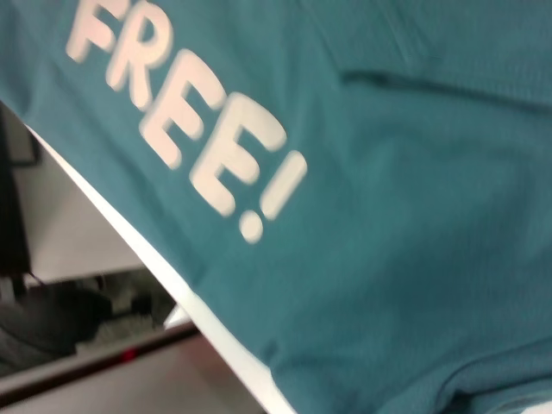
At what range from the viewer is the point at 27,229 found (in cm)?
63.2

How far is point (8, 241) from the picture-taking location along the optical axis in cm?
61.1

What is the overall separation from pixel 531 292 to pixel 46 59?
319mm

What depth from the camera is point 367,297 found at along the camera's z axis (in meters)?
0.237

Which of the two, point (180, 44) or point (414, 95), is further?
point (180, 44)

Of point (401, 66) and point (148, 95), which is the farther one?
point (148, 95)

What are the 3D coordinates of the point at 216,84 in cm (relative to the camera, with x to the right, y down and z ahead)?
(-3.5, -6.5, 27.6)

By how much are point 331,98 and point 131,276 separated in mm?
1106

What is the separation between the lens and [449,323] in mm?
225

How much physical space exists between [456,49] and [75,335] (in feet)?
3.146

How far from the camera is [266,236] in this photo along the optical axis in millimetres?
269

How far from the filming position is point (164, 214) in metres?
0.308

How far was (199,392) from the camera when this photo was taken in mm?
597

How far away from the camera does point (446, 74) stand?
0.707ft

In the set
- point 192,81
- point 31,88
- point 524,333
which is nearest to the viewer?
point 524,333

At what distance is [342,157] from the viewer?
0.787ft

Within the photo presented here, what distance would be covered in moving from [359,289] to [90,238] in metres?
0.551

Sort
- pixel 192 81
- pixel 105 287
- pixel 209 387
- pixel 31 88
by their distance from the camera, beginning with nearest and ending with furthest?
pixel 192 81, pixel 31 88, pixel 209 387, pixel 105 287

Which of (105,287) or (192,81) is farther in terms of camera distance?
(105,287)

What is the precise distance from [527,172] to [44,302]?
94.9 centimetres

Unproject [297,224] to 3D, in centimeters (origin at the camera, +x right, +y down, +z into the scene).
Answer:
(0.8, 0.8, 25.7)

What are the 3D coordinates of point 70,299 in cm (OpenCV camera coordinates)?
(-40.8, 17.7, 101.8)
